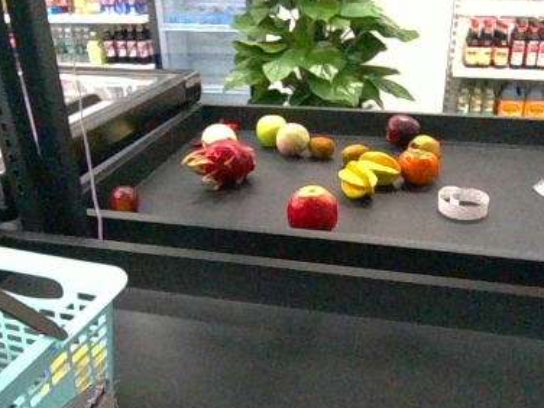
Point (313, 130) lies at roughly 1590 mm from the camera.
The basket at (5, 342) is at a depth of 631 mm.
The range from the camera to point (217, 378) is 696 mm.
